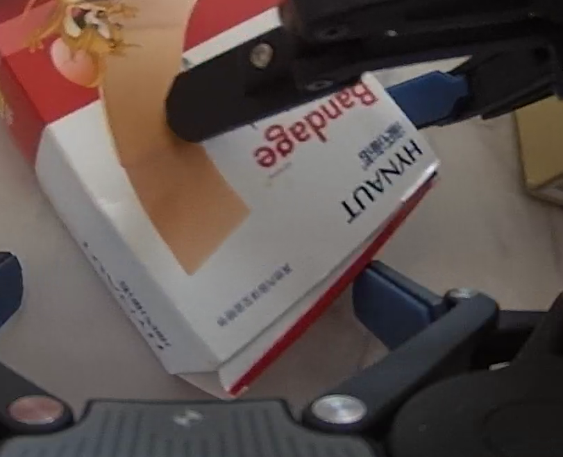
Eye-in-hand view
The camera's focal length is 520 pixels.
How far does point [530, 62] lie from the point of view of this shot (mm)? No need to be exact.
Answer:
145 mm, roughly.
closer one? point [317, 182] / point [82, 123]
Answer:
Point [82, 123] is closer to the camera.
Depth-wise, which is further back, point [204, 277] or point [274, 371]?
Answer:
Point [274, 371] is more distant.
